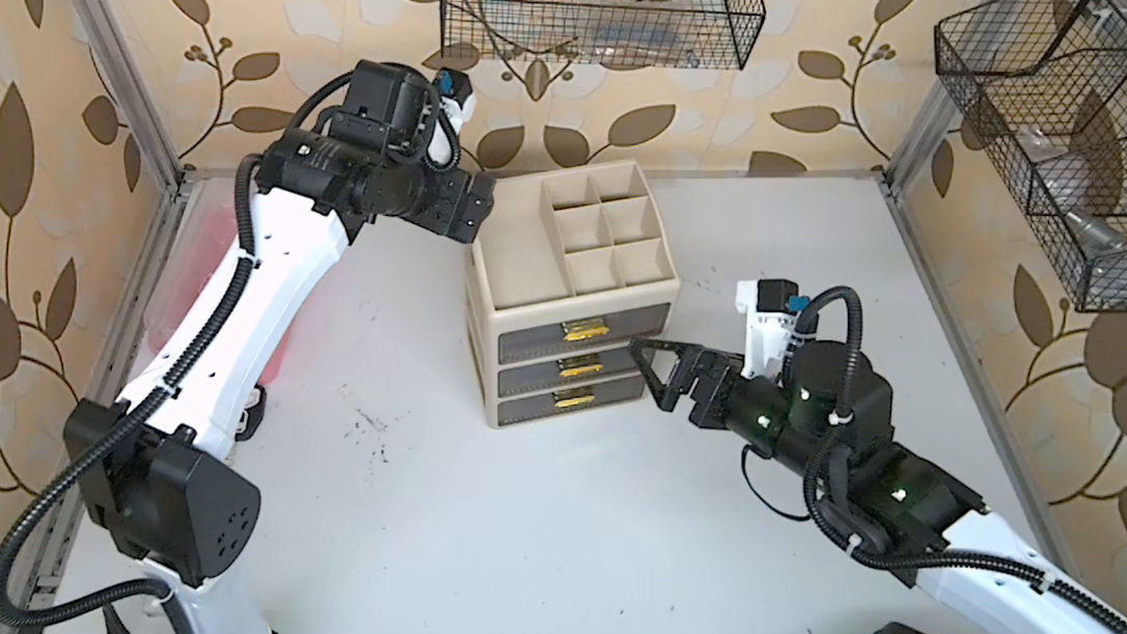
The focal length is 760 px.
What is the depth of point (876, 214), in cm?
119.9
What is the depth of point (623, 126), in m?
1.20
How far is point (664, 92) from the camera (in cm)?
114.9
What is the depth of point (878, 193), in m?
1.22
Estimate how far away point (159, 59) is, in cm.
110.8
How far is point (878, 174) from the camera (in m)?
1.26
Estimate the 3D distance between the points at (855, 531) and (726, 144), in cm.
77.0
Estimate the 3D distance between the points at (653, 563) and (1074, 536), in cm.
51.6
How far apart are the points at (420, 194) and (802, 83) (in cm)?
72.6
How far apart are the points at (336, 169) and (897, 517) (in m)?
0.47
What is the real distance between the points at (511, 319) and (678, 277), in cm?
17.8
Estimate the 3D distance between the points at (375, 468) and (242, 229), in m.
0.50
